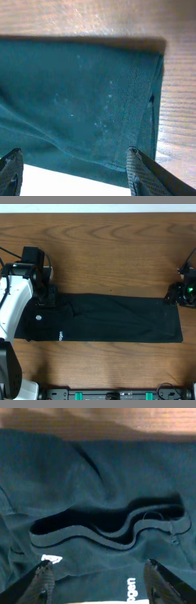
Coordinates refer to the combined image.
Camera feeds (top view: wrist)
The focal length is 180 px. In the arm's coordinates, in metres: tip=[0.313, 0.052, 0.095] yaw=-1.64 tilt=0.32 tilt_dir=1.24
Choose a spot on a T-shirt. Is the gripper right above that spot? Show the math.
T-shirt: at (37, 93)
Where the gripper would land: (102, 100)
Offset right in the picture ≈ -0.078 m
Offset up in the picture ≈ -0.002 m
Picture right, in the arm's axes = (cos(yaw), sin(yaw)) = (cos(-1.64), sin(-1.64)) = (-0.069, -0.998)
Picture up, in the arm's axes = (-sin(yaw), cos(yaw)) = (0.998, -0.069)
Move = offset right · picture right + offset up · picture up = -0.078 · (-0.069, -0.998) + (-0.002) · (0.998, -0.069) = (0.003, 0.078) m
Target = tip + move = (0.313, 0.052) + (0.003, 0.078) = (0.316, 0.130) m
Length of the move = √(0.003² + 0.078²) = 0.078 m
Lined up (within 0.02 m)? 0.078 ≥ 0.02, so no
